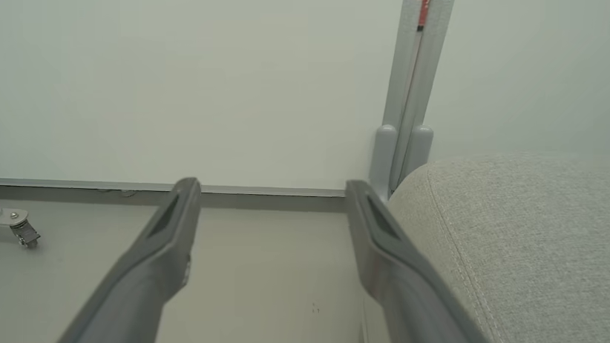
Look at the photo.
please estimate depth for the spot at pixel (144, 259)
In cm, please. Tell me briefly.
The distance between the lens and the spot at pixel (144, 259) is 7.7 cm.

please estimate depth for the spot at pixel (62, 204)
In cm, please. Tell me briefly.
The distance between the lens and the spot at pixel (62, 204) is 80.7 cm.

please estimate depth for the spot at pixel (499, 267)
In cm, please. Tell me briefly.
The distance between the lens and the spot at pixel (499, 267) is 28.9 cm.

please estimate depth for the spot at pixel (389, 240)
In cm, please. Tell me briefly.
The distance between the lens and the spot at pixel (389, 240) is 8.8 cm.

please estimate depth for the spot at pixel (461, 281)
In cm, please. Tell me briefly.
The distance between the lens and the spot at pixel (461, 281) is 29.4 cm.

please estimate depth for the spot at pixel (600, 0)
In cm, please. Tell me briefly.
The distance between the lens and the spot at pixel (600, 0) is 59.9 cm.

